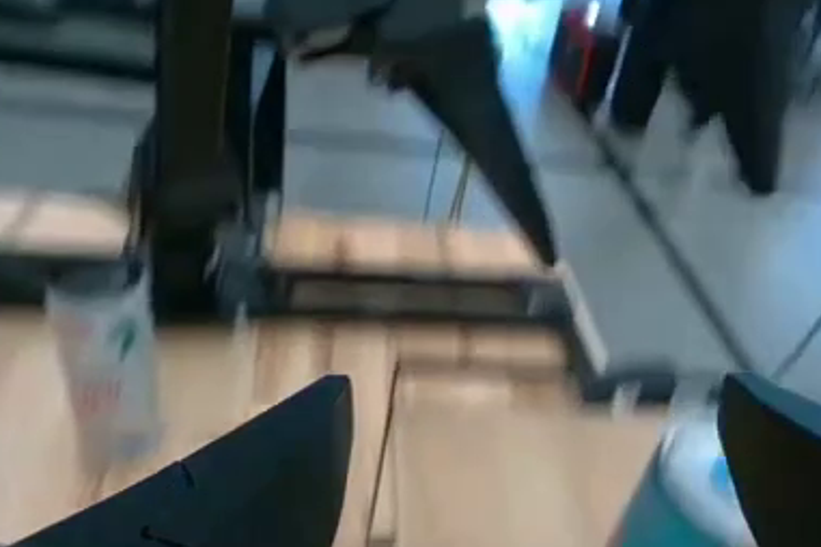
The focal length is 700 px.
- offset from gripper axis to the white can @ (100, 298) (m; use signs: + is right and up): -0.239, -0.103
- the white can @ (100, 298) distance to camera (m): 0.421
